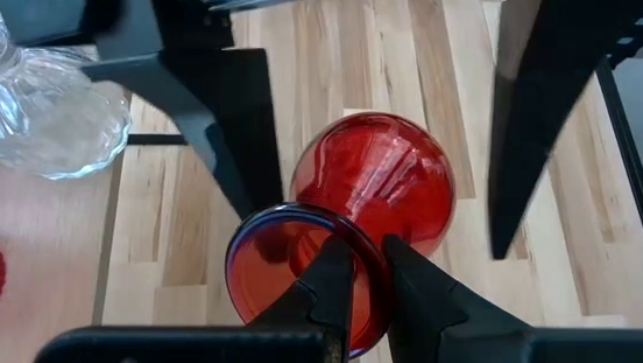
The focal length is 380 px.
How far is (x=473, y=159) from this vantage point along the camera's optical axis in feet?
1.30

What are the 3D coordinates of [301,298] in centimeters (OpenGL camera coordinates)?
(-0.4, -2.1, -6.8)

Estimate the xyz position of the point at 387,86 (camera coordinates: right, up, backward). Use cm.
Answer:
(7.3, 10.4, -41.7)

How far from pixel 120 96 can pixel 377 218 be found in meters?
0.18

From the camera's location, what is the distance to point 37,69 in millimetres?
167

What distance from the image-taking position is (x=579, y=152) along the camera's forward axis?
410 millimetres

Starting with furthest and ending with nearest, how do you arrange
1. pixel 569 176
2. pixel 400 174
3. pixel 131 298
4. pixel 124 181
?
pixel 569 176 > pixel 124 181 > pixel 131 298 > pixel 400 174

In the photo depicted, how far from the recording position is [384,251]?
0.09 m

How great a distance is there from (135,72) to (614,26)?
0.358ft

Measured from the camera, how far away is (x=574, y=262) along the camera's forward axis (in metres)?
0.37

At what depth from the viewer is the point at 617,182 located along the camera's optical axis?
0.40m

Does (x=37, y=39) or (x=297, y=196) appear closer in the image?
(x=37, y=39)

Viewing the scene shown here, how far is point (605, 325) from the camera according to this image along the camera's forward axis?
35.0cm

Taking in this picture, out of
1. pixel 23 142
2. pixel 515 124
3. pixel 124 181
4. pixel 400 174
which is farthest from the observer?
pixel 124 181

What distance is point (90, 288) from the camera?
1.075ft

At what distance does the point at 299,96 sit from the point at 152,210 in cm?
18.5

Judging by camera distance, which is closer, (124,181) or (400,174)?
(400,174)

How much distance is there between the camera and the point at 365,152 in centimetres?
13.1

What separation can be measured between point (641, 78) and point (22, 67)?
2067 millimetres

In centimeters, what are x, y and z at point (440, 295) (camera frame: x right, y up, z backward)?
(2.2, -2.1, -6.8)

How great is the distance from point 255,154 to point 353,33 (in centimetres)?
35.4

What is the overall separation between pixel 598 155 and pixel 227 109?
1.477 feet

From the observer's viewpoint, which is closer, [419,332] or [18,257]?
[419,332]
